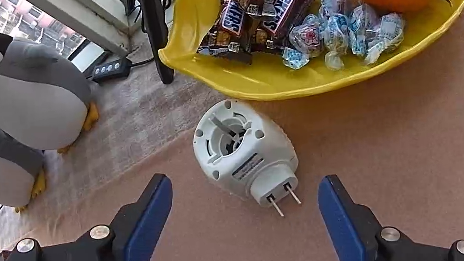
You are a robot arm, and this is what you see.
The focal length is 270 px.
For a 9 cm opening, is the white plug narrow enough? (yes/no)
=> Yes.
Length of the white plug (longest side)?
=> 7.7 cm.
